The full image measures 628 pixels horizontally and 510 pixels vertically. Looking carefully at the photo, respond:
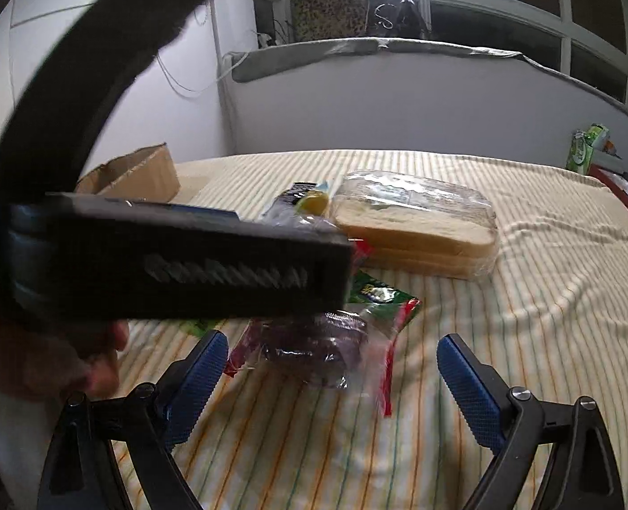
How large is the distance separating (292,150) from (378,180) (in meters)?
0.656

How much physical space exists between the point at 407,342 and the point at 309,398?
54 mm

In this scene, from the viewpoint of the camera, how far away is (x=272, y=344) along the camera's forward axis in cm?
11.0

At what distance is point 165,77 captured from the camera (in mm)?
461

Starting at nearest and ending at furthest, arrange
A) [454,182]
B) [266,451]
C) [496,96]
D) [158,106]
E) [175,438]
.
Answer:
[175,438], [266,451], [454,182], [158,106], [496,96]

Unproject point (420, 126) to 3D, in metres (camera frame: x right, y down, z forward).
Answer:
(0.286, -0.354, 0.653)

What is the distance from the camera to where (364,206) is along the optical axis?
0.172 metres

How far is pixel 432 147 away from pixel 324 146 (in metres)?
0.314

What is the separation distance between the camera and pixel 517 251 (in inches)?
6.39

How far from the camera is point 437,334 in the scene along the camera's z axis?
12.4cm

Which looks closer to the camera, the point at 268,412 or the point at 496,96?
the point at 268,412

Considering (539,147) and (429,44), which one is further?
(539,147)

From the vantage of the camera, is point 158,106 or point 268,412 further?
point 158,106

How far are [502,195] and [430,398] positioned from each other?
0.224 m

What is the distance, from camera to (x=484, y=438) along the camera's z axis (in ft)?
0.187

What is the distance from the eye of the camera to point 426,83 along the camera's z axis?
0.569 m

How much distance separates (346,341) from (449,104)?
737 millimetres

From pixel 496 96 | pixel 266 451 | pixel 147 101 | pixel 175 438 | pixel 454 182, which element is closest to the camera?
pixel 175 438

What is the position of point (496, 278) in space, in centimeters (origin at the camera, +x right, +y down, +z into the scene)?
(11.5, 1.5, 14.6)

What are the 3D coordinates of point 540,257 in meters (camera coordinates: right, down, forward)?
(0.167, 0.001, 0.153)

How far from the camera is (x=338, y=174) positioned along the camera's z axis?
0.281 meters

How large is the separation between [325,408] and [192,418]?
57 mm

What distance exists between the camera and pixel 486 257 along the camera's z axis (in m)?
0.139
